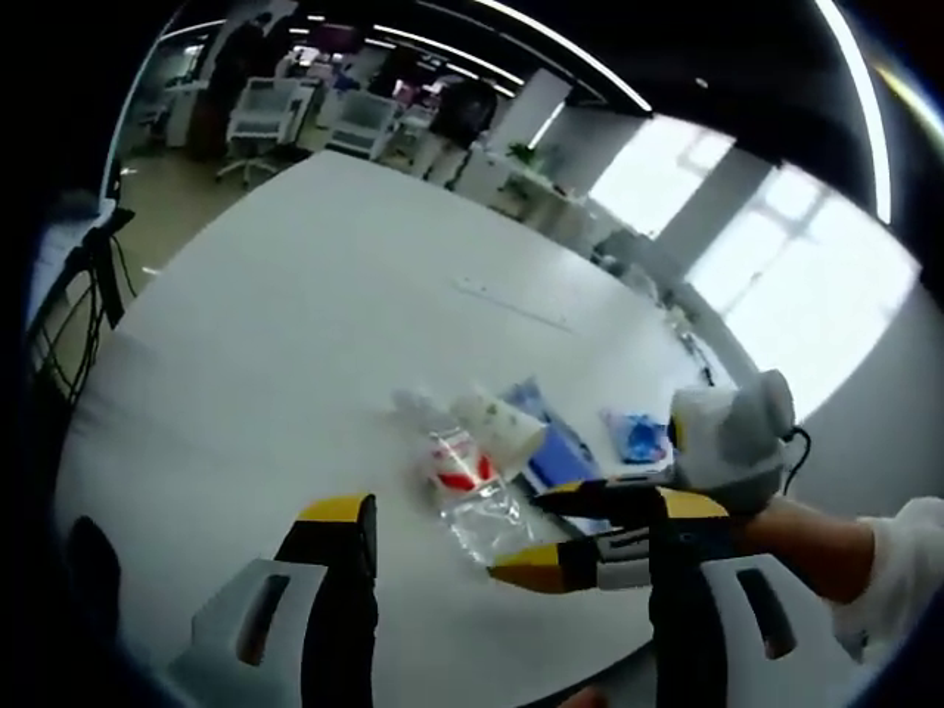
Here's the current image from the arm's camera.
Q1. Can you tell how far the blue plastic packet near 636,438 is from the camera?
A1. Roughly 48.0cm.

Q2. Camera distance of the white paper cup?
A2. Roughly 26.5cm.

